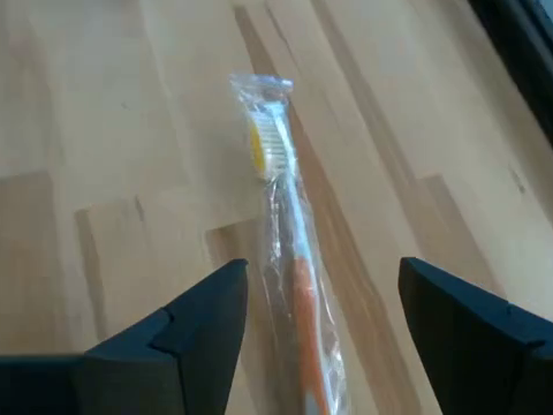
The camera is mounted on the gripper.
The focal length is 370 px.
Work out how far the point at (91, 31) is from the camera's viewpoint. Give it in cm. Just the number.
17.5
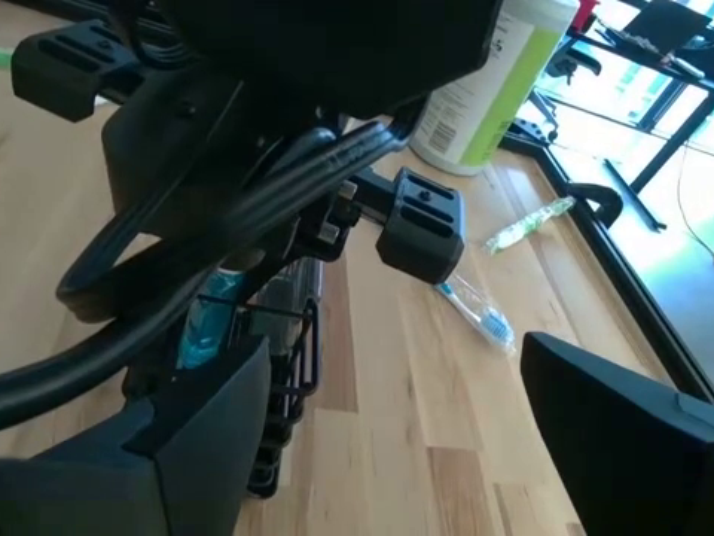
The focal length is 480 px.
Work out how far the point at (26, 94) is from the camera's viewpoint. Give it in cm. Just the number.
17.5
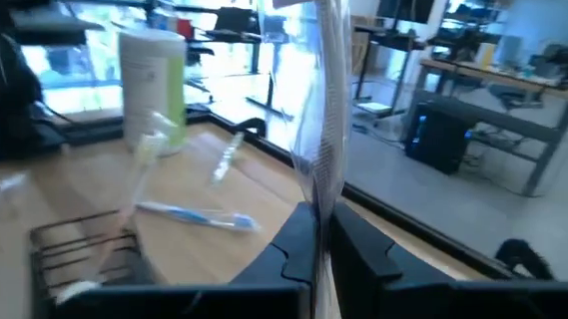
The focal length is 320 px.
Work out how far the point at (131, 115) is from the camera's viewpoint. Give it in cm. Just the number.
57.4
